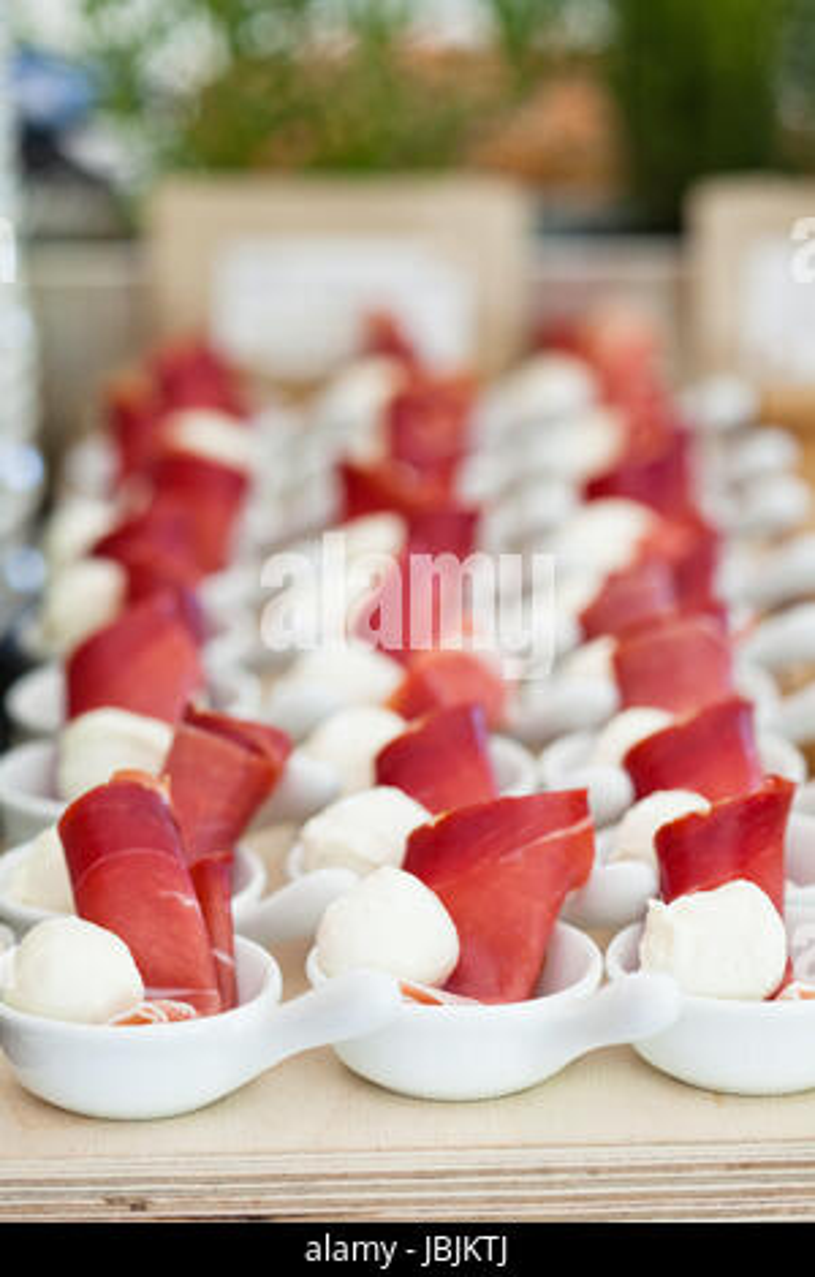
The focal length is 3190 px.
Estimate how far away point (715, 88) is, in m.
1.825
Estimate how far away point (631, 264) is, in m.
1.822
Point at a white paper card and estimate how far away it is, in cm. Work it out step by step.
Location: (335, 300)
Endpoints: (213, 302), (474, 300)
Span in the image = sqrt((474 - 213)^2 + (302 - 300)^2) = 261 px
Physical span ≈ 14.1 cm
Depth = focal length * physical span / span in the image = 3190 * 14.1 / 261 = 172.3 cm
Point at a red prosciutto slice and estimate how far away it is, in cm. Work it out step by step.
Location: (139, 887)
Endpoints: (96, 789), (205, 1014)
Span in the image = sqrt((205 - 96)^2 + (1014 - 789)^2) = 250 px
Physical span ≈ 6.2 cm
Depth = focal length * physical span / span in the image = 3190 * 6.2 / 250 = 79.1 cm
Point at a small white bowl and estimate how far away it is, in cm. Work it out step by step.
Location: (509, 1031)
Endpoints: (349, 1066), (675, 990)
Span in the image = sqrt((675 - 349)^2 + (1066 - 990)^2) = 335 px
Physical span ≈ 8.0 cm
Depth = focal length * physical span / span in the image = 3190 * 8.0 / 335 = 76.2 cm
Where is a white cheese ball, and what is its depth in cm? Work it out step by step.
Location: (389, 930)
Endpoints: (321, 922), (457, 938)
Span in the image = sqrt((457 - 321)^2 + (938 - 922)^2) = 137 px
Physical span ≈ 3.4 cm
Depth = focal length * physical span / span in the image = 3190 * 3.4 / 137 = 79.2 cm
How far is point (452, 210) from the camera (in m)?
1.723
